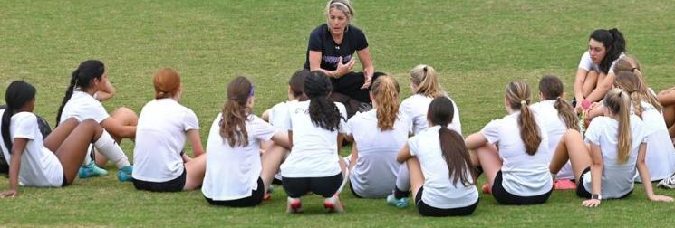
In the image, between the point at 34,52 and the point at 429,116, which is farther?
the point at 34,52

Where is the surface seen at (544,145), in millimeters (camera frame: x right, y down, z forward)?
(1500, 227, 18346)

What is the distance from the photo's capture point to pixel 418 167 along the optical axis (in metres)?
17.9

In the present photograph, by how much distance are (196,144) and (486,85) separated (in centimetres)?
1101

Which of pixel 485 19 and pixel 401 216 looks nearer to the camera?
pixel 401 216

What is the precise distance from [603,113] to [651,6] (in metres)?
19.7

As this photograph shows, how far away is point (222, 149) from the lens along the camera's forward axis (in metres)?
18.4

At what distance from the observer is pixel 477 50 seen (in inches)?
1369

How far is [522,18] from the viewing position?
38507mm

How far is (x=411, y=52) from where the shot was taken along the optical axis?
34.6m

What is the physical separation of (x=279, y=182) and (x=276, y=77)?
1135cm

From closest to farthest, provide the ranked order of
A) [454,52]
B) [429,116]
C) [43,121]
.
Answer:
1. [429,116]
2. [43,121]
3. [454,52]

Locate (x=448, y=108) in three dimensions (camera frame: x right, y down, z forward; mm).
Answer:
(768, -41, 17556)

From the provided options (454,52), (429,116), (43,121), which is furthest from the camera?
(454,52)

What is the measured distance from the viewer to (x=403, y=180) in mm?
18496

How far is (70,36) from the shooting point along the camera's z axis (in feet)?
119

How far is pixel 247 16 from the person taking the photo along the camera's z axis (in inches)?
1526

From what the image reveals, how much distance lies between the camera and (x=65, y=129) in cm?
2047

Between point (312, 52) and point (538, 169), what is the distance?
6785 millimetres

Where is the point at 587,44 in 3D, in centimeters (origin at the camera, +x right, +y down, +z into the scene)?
(348, -96, 3513)

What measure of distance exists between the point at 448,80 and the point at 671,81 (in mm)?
2742

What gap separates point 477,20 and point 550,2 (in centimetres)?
245

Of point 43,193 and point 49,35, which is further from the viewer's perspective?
point 49,35
